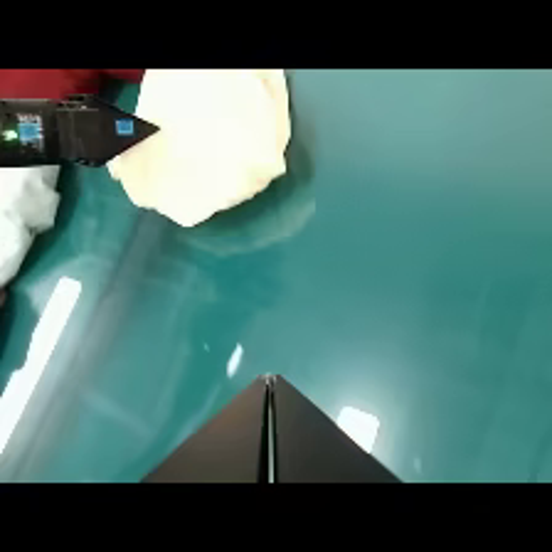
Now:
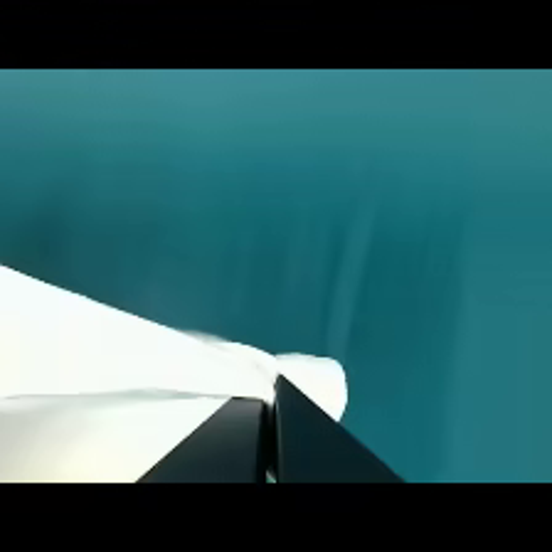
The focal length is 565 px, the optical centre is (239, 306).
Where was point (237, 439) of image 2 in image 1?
on the gripper
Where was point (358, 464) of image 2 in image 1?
on the gripper
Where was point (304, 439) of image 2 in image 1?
on the gripper
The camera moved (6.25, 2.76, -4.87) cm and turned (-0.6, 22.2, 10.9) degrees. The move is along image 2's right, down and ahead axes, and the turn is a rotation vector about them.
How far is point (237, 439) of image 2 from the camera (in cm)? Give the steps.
Same point in image 1: it moves with the camera, so can't triangulate
Estimated depth ≈ 12.1 cm
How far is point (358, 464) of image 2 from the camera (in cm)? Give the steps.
Same point in image 1: it moves with the camera, so can't triangulate
Estimated depth ≈ 10.9 cm
